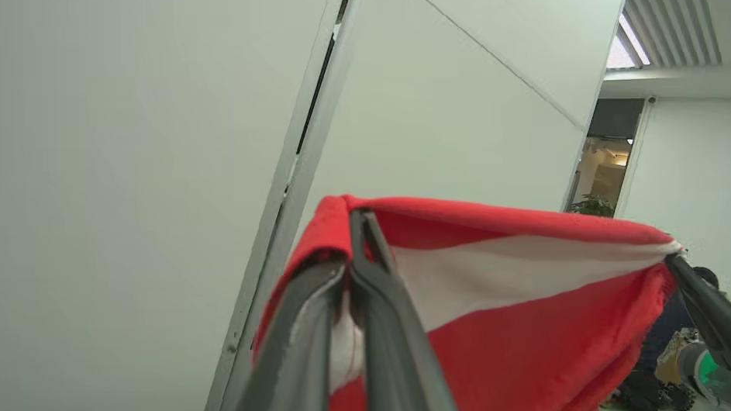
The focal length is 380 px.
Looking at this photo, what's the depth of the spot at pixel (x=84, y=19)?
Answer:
15.0 in
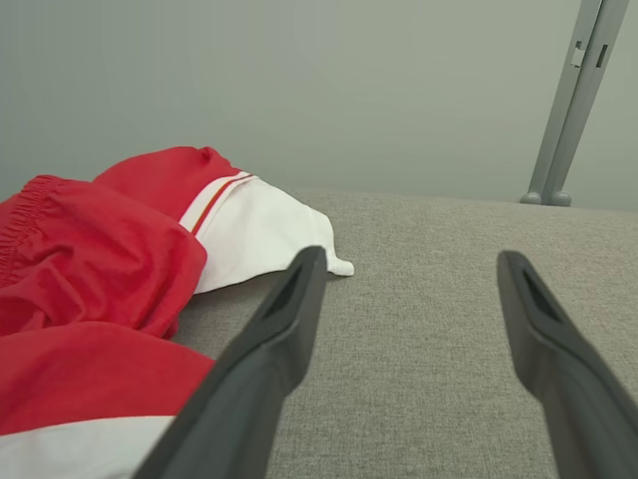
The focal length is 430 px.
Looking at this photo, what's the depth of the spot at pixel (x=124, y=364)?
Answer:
7.6 in
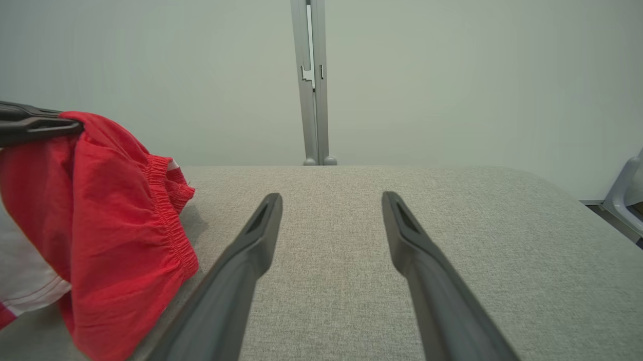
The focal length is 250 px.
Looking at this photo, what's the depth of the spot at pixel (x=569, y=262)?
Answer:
9.1 in
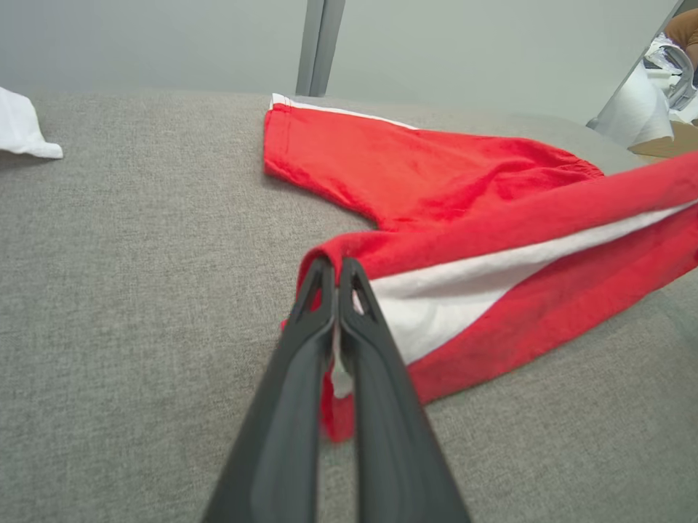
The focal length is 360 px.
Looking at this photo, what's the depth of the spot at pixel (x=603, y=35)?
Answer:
33.8 in
